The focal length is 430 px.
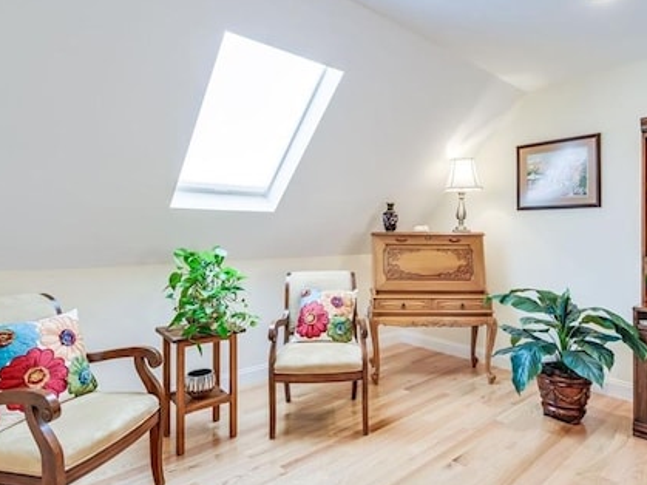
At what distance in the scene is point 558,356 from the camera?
8.45 feet

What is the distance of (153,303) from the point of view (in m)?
3.05

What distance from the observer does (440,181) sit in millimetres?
3983

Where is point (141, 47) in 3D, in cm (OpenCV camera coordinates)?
(-79, -87, 200)

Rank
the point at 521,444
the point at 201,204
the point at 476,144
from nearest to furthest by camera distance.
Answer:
the point at 521,444, the point at 201,204, the point at 476,144

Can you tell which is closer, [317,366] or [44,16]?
[44,16]

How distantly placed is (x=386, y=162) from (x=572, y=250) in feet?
5.18

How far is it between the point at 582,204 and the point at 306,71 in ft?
7.22

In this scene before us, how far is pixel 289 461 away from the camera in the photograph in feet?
7.57

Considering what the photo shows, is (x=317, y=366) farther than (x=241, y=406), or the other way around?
(x=241, y=406)

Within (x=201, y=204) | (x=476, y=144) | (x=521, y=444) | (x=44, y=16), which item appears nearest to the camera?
(x=44, y=16)

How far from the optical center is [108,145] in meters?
2.28

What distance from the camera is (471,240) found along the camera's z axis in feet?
11.5

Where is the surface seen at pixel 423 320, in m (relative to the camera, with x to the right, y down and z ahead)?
(0.80, 0.61, 3.36)

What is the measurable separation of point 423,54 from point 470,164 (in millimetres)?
1153

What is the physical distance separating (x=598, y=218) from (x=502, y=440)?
1.75 m

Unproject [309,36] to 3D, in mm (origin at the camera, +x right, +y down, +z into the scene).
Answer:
(-62, -1086, 2297)

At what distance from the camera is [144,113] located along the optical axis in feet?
7.38

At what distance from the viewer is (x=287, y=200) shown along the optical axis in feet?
10.4

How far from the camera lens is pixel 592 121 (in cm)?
302

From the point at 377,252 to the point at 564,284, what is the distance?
148 centimetres

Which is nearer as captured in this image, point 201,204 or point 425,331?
point 201,204

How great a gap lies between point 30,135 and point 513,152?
3266 millimetres
